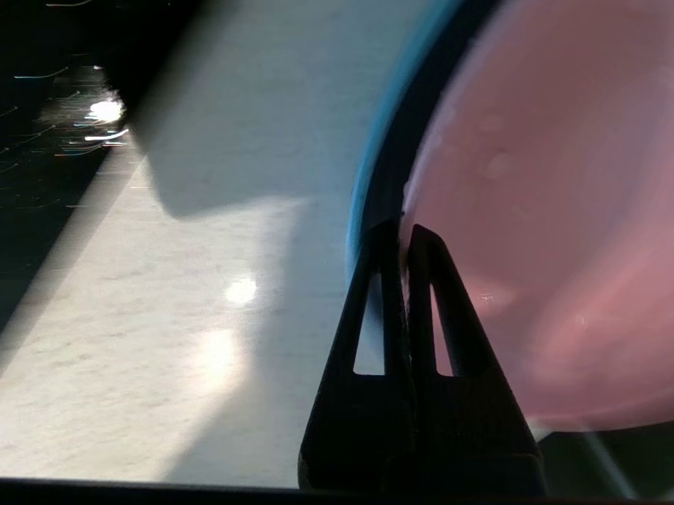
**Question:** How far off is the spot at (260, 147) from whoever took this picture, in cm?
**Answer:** Approximately 11 centimetres.

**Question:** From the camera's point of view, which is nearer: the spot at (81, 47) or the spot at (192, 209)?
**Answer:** That would be the spot at (81, 47).

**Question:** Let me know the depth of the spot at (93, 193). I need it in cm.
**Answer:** I'd say 11 centimetres.

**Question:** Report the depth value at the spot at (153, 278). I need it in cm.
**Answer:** Estimated at 13 centimetres.

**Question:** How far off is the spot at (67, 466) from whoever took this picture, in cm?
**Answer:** The spot at (67, 466) sits about 17 centimetres away.

